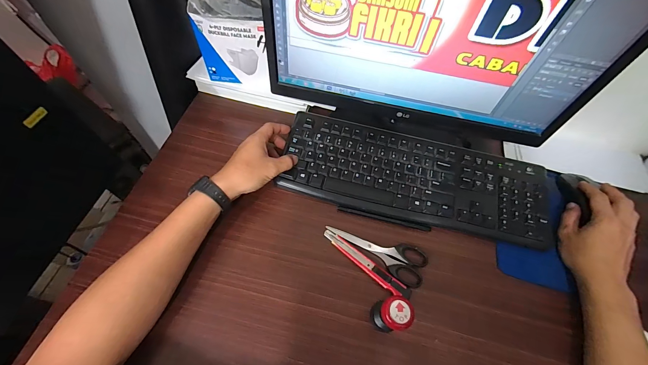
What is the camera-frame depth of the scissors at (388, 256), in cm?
40.7
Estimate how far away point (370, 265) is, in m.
0.39
